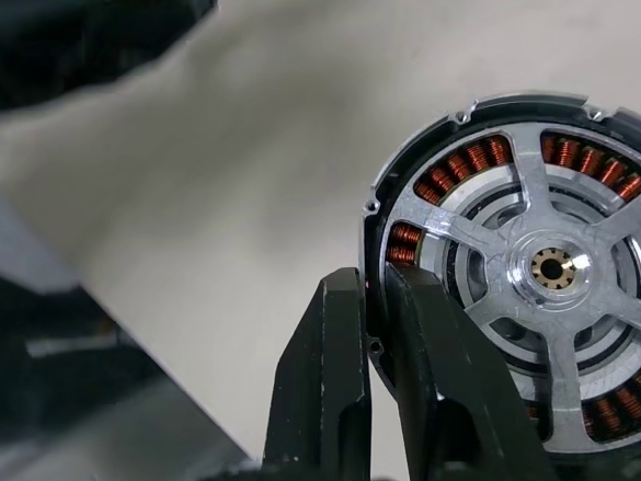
Measure how far the point at (422, 220) and the point at (536, 362) are from each other. Give it in metres. Roughly is fine. Number only.
Answer: 0.04
Find the distance between the point at (536, 362) and the camera. Give it in metres. Roughly is fine. Number only.
Answer: 0.09
How far away from the viewer does the point at (601, 147) sit, in metres? Roughly is fine. Number only.
Answer: 0.09
